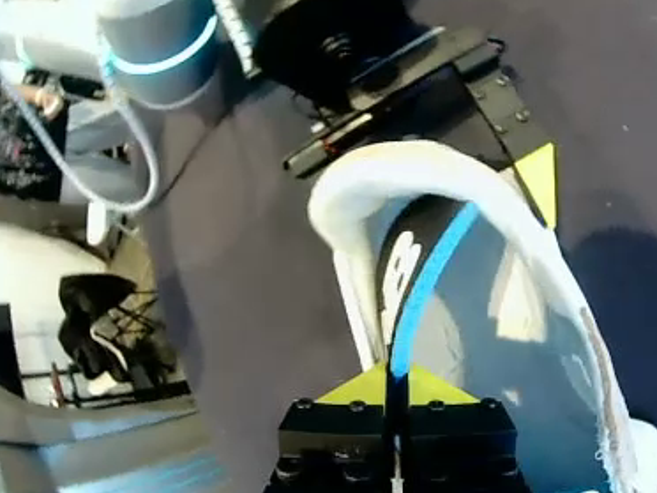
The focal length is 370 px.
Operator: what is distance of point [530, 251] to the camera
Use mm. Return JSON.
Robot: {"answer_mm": 107}
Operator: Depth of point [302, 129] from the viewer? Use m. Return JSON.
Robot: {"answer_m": 0.288}
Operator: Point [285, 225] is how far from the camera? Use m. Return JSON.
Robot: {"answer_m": 0.297}
